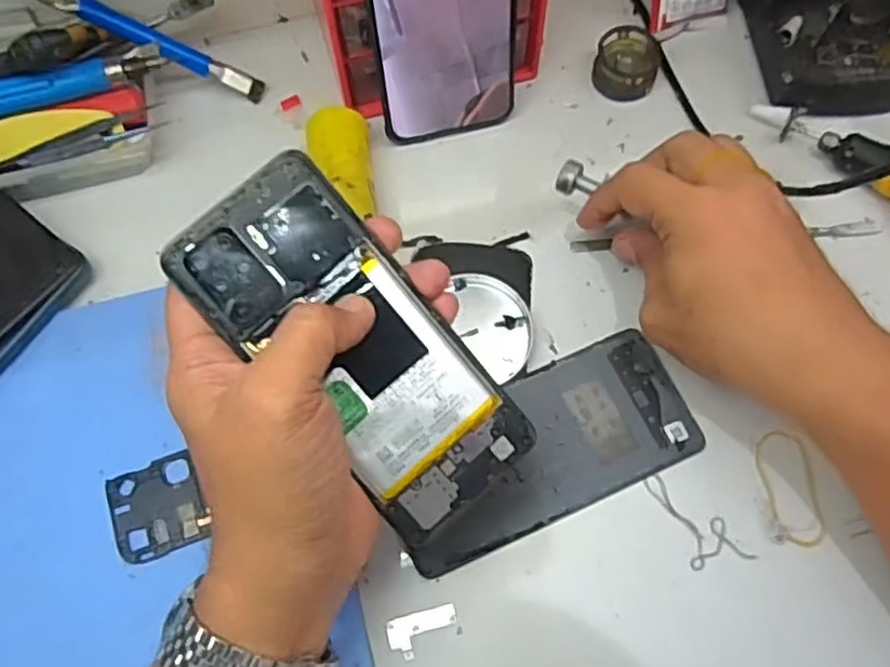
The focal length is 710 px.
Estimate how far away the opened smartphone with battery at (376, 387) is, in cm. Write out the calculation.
Opposite edges: (222, 199), (478, 494)
Physical span ≈ 15.9 cm
Span in the image = √((478 - 222)² + (494 - 199)²) = 391 px
Depth = focal length · physical span / span in the image = 710 · 15.9 / 391 = 28.9 cm
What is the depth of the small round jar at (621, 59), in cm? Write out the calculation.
Opposite edges: (626, 25), (626, 103)
Physical span ≈ 4.8 cm
Span in the image = 103 - 25 = 78 px
Depth = focal length · physical span / span in the image = 710 · 4.8 / 78 = 43.7 cm
